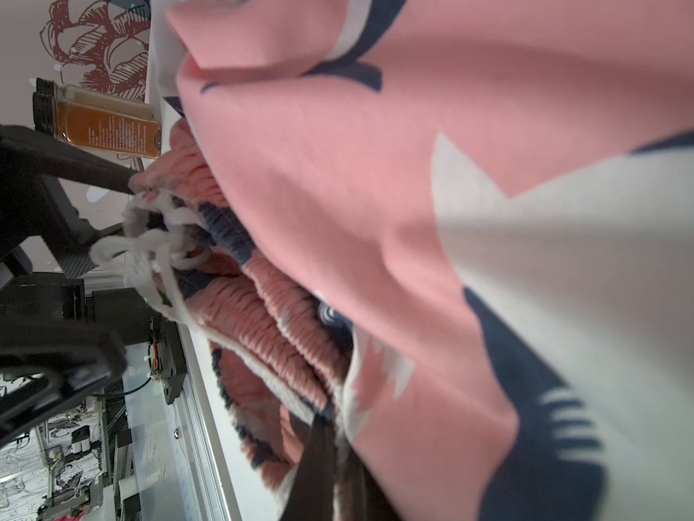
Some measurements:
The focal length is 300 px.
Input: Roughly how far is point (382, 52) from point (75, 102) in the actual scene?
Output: 38.5 centimetres
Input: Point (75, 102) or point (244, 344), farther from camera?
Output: point (75, 102)
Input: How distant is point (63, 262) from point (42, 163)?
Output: 4.0 centimetres
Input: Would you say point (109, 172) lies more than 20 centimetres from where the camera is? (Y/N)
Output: N
